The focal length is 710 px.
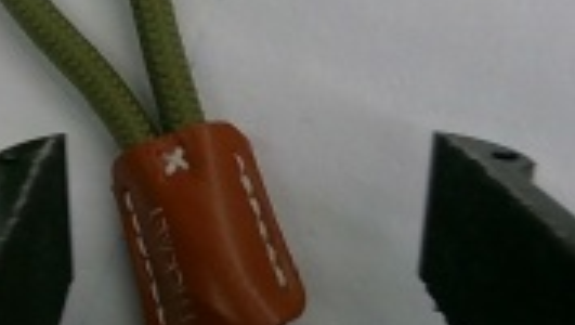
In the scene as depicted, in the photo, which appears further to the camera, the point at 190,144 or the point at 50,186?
the point at 190,144

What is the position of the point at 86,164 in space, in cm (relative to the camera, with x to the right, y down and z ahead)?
(-3.5, 0.0, 11.9)

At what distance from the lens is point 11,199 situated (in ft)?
0.245

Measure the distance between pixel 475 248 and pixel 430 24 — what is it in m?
0.059

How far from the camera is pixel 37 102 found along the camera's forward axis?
12.2 cm

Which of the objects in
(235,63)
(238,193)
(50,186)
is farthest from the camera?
(235,63)

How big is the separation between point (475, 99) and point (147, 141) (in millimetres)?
60

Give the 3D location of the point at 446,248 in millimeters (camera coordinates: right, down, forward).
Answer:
(20, 11, 95)

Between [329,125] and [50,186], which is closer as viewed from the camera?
[50,186]

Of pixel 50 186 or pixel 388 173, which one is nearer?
pixel 50 186

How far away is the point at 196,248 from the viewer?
0.104 metres

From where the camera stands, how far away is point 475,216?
0.290 feet

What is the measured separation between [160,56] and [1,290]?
0.061m

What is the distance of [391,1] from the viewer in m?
0.136

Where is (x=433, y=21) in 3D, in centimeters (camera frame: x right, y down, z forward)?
(2.6, -2.6, 13.6)

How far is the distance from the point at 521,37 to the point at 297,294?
0.066 metres

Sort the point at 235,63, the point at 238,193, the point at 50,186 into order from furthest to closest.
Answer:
the point at 235,63
the point at 238,193
the point at 50,186

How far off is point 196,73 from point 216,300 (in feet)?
0.146

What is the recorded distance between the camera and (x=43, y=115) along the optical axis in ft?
0.397

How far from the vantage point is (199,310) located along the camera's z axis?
0.102 meters

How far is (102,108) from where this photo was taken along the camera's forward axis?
4.59 inches

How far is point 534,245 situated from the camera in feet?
0.256

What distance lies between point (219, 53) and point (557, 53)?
6.1cm
